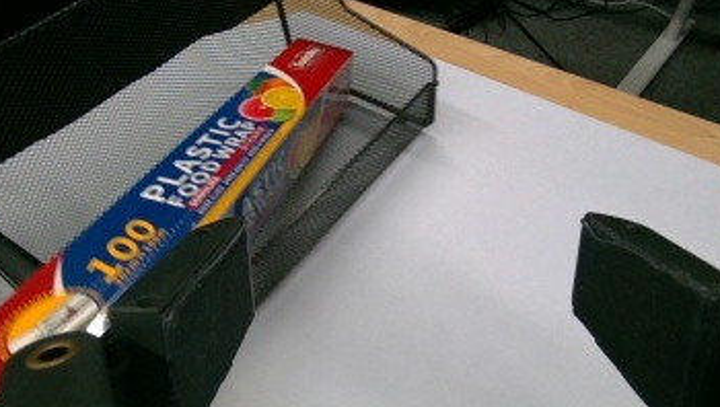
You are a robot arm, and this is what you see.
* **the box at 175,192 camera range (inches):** 9.6
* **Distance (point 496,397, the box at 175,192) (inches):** 8.8
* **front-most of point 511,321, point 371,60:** point 511,321
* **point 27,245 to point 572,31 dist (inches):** 71.4
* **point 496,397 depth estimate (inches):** 10.6
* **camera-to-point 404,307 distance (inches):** 12.3
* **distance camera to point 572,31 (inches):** 65.4
